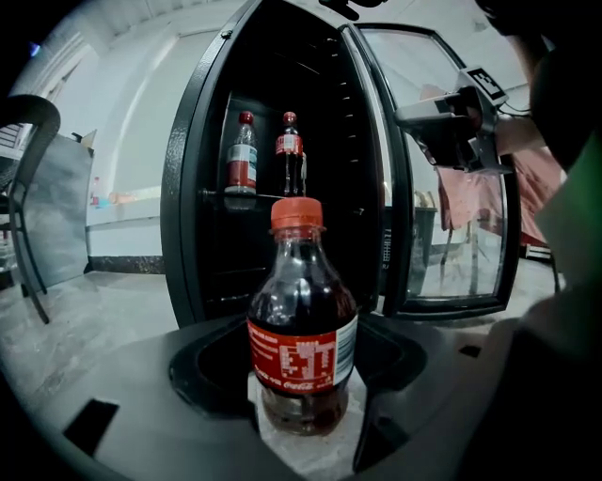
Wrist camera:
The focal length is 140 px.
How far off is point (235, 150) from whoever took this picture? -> 23.9 centimeters
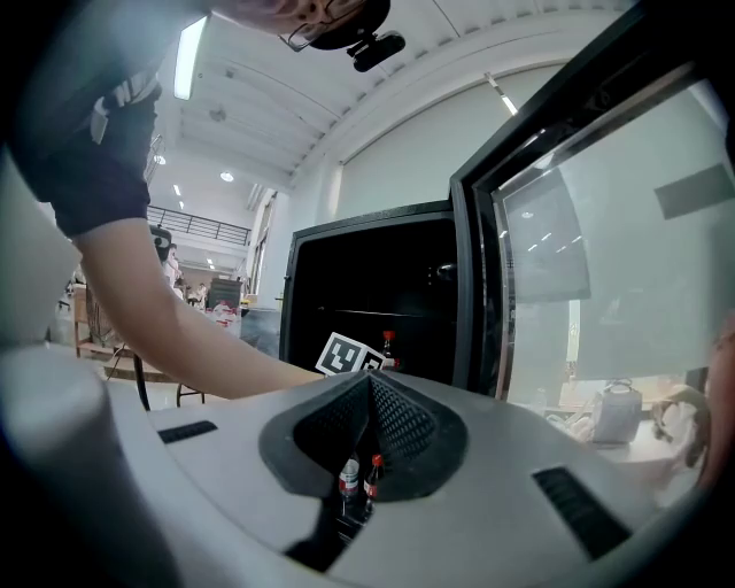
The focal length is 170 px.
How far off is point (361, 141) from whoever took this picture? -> 167.6 centimeters
